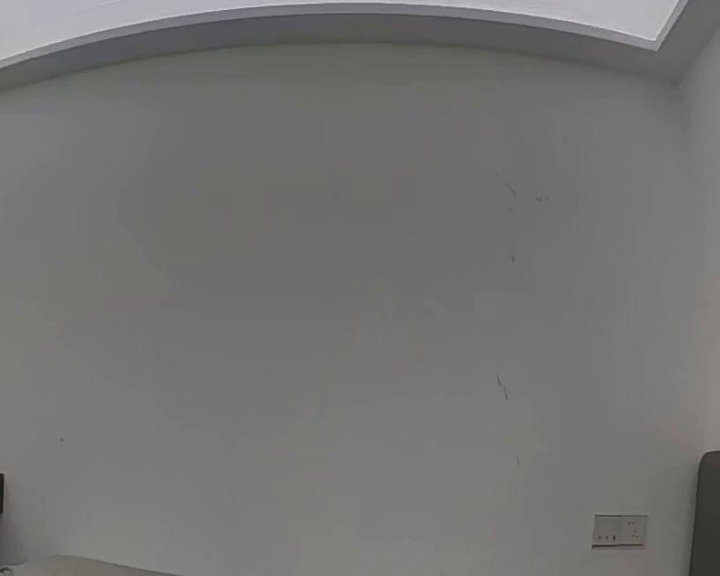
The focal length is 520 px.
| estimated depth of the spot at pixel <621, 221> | 60in |
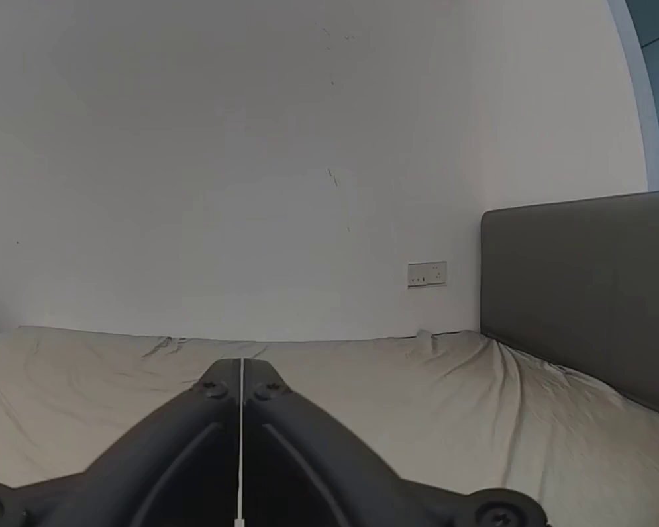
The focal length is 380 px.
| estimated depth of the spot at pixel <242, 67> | 53in |
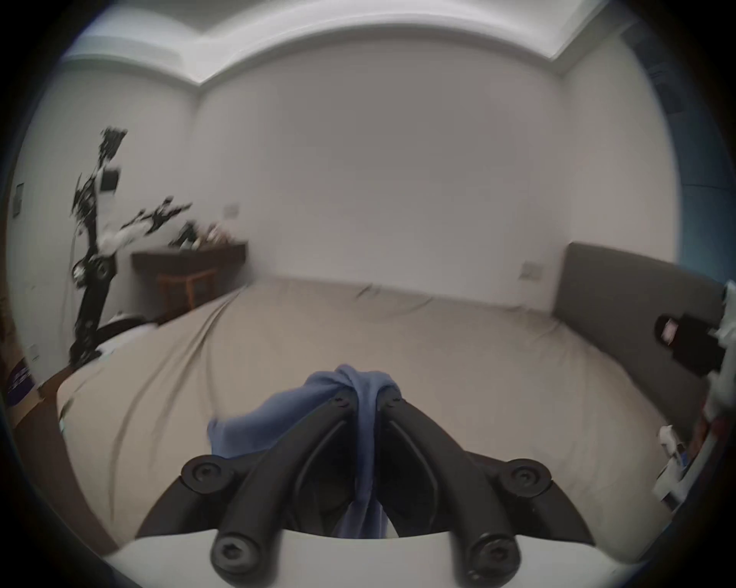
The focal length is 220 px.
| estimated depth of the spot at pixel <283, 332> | 30in |
